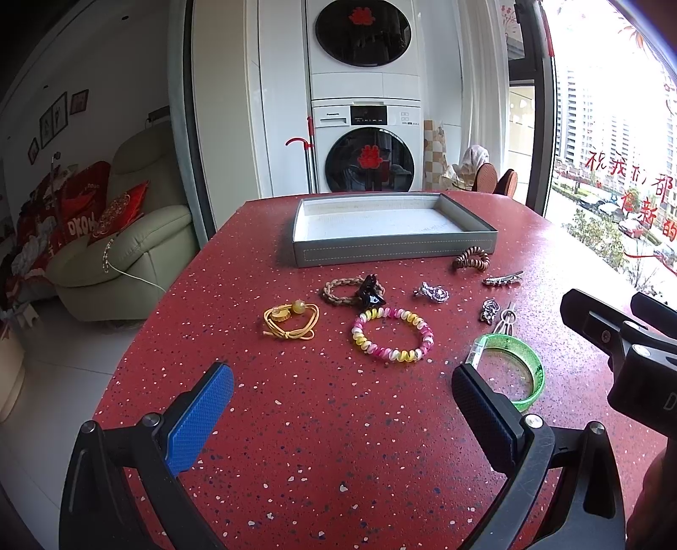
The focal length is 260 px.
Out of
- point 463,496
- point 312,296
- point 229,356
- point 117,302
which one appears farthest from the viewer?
point 117,302

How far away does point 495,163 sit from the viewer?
109.6cm

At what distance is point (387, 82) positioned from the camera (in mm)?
1048

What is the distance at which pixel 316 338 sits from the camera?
232 mm

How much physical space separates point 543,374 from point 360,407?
0.149 m

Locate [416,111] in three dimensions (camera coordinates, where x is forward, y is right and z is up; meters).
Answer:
(1.152, 0.414, 0.983)

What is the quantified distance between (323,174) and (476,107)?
96.2 cm

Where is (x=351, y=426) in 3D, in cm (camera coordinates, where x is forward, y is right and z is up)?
(16.0, 0.7, -9.3)

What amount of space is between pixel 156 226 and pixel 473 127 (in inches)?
64.81

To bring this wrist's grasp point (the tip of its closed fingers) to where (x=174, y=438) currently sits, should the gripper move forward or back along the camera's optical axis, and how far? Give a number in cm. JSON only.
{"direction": "back", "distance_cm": 7.3}

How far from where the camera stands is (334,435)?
15.4 centimetres

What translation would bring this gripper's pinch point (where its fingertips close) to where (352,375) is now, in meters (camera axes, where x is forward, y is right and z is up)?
(0.066, 0.009, -0.033)

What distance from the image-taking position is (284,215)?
52.5 cm

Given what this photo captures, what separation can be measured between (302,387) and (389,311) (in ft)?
0.363

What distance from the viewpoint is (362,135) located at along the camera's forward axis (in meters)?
1.225

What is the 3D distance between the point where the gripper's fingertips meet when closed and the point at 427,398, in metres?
0.089

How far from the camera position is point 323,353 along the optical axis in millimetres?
217

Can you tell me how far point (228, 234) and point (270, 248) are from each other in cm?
13.4

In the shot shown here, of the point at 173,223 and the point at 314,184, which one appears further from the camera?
the point at 314,184

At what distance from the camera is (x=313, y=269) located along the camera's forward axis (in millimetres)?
331

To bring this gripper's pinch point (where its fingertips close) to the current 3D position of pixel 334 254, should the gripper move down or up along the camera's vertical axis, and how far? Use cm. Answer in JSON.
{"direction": "up", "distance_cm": 7.9}

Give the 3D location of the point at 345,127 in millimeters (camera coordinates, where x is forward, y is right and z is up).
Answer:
(1199, 21, 861)

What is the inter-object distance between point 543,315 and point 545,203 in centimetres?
119.6

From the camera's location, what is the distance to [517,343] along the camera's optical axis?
0.622ft

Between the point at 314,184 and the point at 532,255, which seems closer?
the point at 532,255

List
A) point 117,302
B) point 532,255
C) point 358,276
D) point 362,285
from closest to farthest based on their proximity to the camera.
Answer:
point 362,285 < point 358,276 < point 532,255 < point 117,302

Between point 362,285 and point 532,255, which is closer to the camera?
point 362,285
